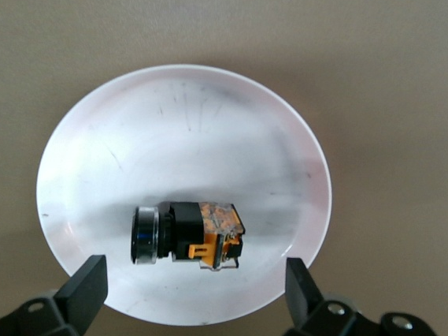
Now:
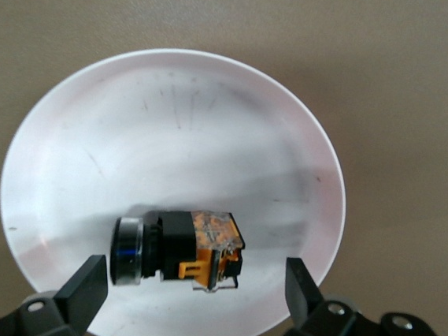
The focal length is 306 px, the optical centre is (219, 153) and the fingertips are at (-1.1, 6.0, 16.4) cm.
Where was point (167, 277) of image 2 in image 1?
[178, 257]
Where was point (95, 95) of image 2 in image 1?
[118, 101]
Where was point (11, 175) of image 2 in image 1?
[45, 170]
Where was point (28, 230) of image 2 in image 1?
[57, 217]
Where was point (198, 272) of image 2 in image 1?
[205, 253]
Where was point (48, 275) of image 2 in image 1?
[73, 256]
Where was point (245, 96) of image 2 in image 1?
[246, 103]
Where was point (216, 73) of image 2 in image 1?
[222, 84]
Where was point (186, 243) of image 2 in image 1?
[195, 228]
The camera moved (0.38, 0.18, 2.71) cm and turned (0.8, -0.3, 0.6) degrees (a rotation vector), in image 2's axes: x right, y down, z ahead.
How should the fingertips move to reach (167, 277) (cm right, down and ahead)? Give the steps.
Match in image 1: (178, 257)
Lens distortion: small
Corrected for the turn = (178, 257) rotated by (-0.8, 0.3, -0.6) degrees = (181, 262)
Parallax in y = 262 − 277 = -15 px
Pixels from centre = 262 − 153 = 109 px
Depth = (focal length × move down − pixels from centre × move ahead) ÷ parallax = (306 × 0.18 − 109 × 2.71) ÷ (-15) = (55.08 − 295.39) ÷ (-15) = -240.31 ÷ (-15) = 16.0 cm
Right of the camera = (x − centre x) × depth ÷ focal length = (167 − 219) × 16.0 ÷ 306 = -2.7 cm
Down from the camera = (y − centre y) × depth ÷ focal length = (277 − 153) × 16.0 ÷ 306 = 6.5 cm
Offset = (right, down, depth) − fingertips = (-2.7, 6.5, 16.0) − (-1.1, 6.0, 16.4) = (-1.6, 0.5, -0.4) cm
If I closed now, would that point be between the fingertips? yes
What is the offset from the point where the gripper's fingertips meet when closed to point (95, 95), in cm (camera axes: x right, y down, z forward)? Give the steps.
Match in image 1: (118, 101)
Lens distortion: small
Corrected for the turn = (118, 101) rotated by (-0.8, 0.3, -0.6) degrees = (119, 107)
Parallax in x = 119 − 95 = 24 px
Pixels from centre = 119 − 219 = -100 px
Depth = (focal length × move right − pixels from centre × move ahead) ÷ parallax = (306 × 0.38 − (-100) × 2.71) ÷ 24 = (116.28 − (-271)) ÷ 24 = 387.28 ÷ 24 = 16.1 cm
Right of the camera = (x − centre x) × depth ÷ focal length = (95 − 219) × 16.1 ÷ 306 = -6.5 cm
Down from the camera = (y − centre y) × depth ÷ focal length = (95 − 153) × 16.1 ÷ 306 = -3.1 cm
Offset = (right, down, depth) − fingertips = (-6.5, -3.1, 16.1) − (-1.1, 6.0, 16.4) = (-5.4, -9.1, -0.3) cm
If I closed now, would that point be between the fingertips? no
